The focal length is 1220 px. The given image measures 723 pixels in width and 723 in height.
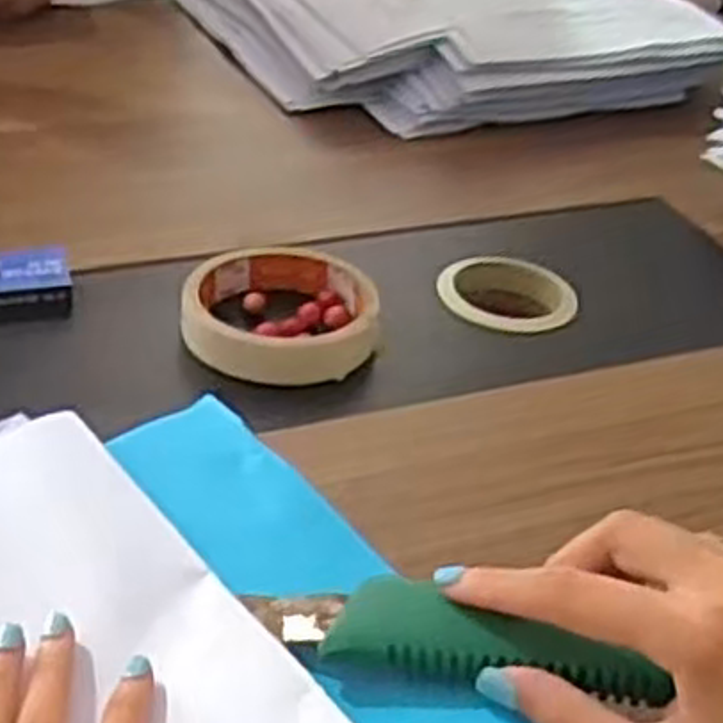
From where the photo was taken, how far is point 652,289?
0.676 meters

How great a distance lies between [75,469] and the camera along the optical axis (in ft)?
1.369

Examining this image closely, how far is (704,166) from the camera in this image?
0.713 metres

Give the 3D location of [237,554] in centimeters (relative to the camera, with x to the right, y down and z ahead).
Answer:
(-4.1, 6.5, 40.2)

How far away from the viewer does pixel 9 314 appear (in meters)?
0.560

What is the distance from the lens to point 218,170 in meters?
0.740

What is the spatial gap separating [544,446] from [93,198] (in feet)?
1.036

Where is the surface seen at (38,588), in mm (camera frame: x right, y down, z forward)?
(-103, 72, 381)

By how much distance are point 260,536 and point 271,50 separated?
47.7cm

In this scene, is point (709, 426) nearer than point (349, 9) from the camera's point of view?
Yes

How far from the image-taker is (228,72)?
0.813m

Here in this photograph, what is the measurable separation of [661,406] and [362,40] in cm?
33.3

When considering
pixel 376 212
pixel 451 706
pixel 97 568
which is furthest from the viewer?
pixel 376 212

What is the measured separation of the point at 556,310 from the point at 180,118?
0.293 m

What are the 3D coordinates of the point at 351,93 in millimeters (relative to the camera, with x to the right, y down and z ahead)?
(-6, -166, 775)

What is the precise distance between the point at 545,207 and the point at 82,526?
40.4cm

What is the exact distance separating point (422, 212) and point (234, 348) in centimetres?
22.3

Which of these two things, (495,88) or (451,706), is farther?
(495,88)

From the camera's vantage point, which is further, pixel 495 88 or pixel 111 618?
pixel 495 88

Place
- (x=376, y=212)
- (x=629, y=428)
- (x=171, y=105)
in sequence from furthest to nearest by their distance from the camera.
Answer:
(x=171, y=105), (x=376, y=212), (x=629, y=428)

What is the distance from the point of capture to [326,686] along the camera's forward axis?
0.360 m

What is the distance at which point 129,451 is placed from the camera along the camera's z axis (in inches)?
16.88

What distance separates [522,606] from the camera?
1.135 ft
